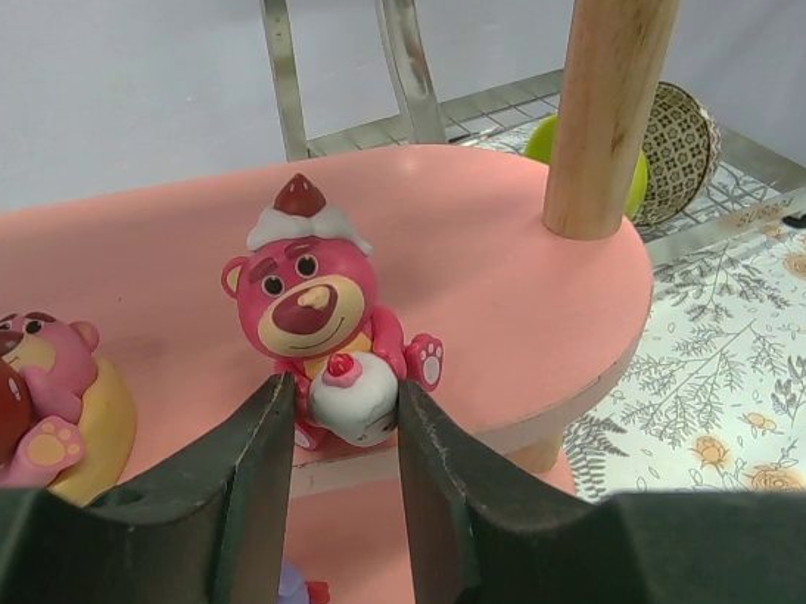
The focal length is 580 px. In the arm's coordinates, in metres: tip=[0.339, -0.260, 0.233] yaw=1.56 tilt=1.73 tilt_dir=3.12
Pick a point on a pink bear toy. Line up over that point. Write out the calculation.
Pink bear toy: pixel (305, 288)
Going straight down, the gripper lands at: (345, 391)
Gap right in the picture ≈ -0.007 m
Gap up in the picture ≈ 0.010 m
Picture right, in the arm's axes = (cos(yaw), sin(yaw)) = (cos(1.56), sin(1.56)) = (0.011, 1.000)
Picture up, in the arm's axes = (-sin(yaw), cos(yaw)) = (-1.000, 0.011)
Move = gap right × picture right + gap up × picture up = -0.007 × (0.011, 1.000) + 0.010 × (-1.000, 0.011) = (-0.010, -0.007) m
Target = tip + move = (0.339, -0.260) + (-0.010, -0.007) = (0.329, -0.267) m
Distance to move = √((-0.010)² + (-0.007)²) = 0.012 m
Lined up before the move (within 0.02 m)? 0.012 < 0.02, so yes
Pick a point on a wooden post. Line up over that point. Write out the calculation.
Wooden post: pixel (625, 0)
Going straight down, the gripper lands at: (345, 391)
Gap right in the picture ≈ 0.086 m
Gap up in the picture ≈ 0.085 m
Picture right, in the arm's axes = (cos(yaw), sin(yaw)) = (cos(1.56), sin(1.56)) = (0.011, 1.000)
Picture up, in the arm's axes = (-sin(yaw), cos(yaw)) = (-1.000, 0.011)
Move = gap right × picture right + gap up × picture up = 0.086 × (0.011, 1.000) + 0.085 × (-1.000, 0.011) = (-0.084, 0.087) m
Target = tip + move = (0.339, -0.260) + (-0.084, 0.087) = (0.255, -0.173) m
Distance to move = √((-0.084)² + 0.087²) = 0.121 m
Lined up before the move (within 0.02 m)? 0.121 ≥ 0.02, so no
